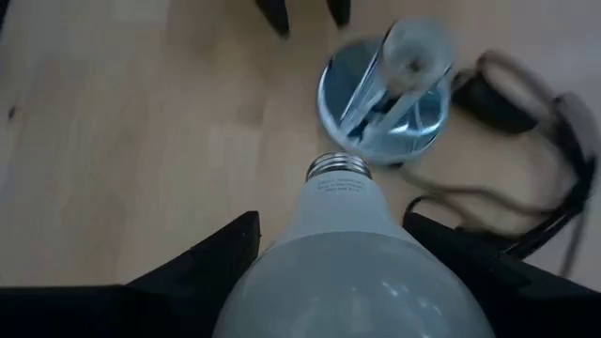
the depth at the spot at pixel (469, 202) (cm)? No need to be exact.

about 23 centimetres

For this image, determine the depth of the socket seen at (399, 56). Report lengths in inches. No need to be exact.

about 7 inches

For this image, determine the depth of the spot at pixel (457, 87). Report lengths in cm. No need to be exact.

about 24 centimetres

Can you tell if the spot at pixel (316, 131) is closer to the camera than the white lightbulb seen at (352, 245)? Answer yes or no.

no

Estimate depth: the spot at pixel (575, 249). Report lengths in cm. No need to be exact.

about 23 centimetres

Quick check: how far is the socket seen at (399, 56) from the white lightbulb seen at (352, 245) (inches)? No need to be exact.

about 6 inches

